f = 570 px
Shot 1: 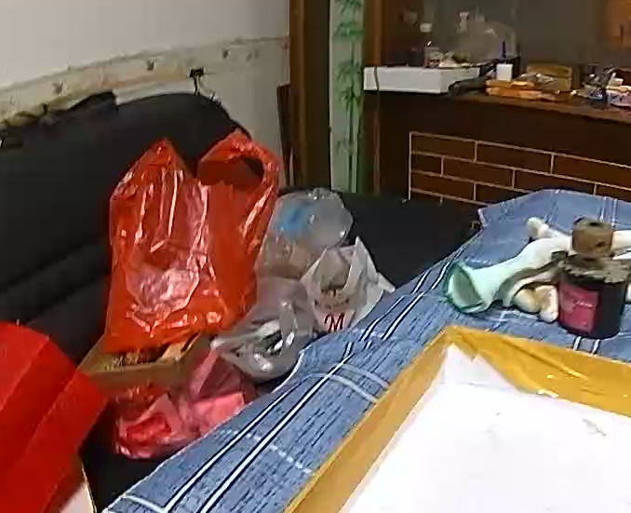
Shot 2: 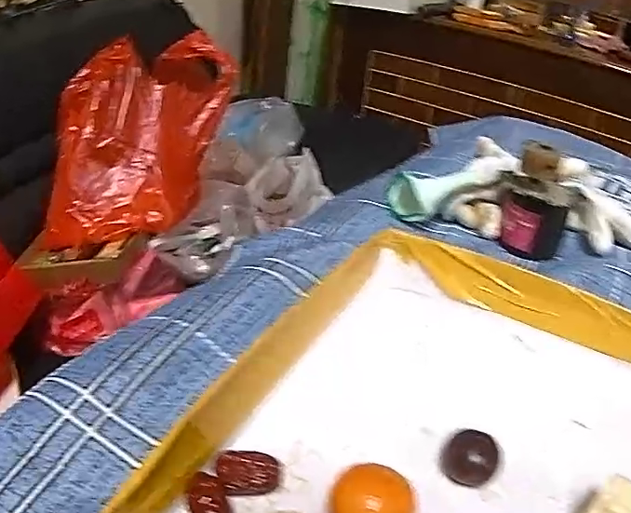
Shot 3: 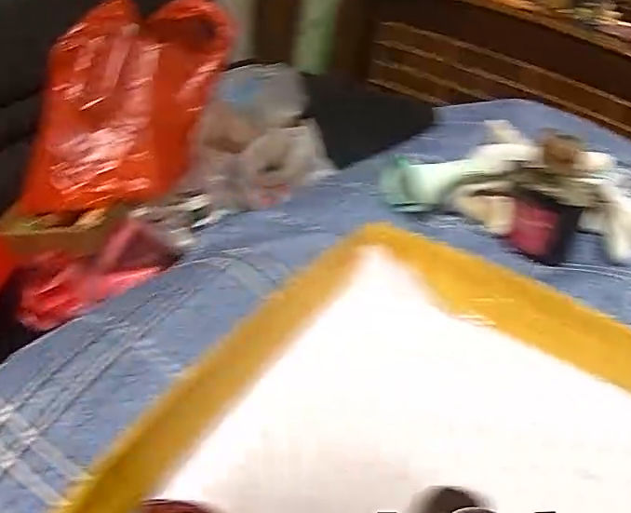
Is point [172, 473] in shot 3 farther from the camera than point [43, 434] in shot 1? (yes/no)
No
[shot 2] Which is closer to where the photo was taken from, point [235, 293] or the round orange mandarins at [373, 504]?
round orange mandarins at [373, 504]
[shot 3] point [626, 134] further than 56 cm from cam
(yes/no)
Yes
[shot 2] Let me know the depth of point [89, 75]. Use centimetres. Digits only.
83.4
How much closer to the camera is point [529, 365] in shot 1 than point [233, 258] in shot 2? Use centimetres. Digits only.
8.1
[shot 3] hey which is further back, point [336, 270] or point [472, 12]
point [472, 12]
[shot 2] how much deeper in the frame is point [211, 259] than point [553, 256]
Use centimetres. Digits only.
41.3
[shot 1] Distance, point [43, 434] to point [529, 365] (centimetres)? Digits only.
61.7
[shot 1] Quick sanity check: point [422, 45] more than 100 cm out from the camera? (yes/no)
Yes
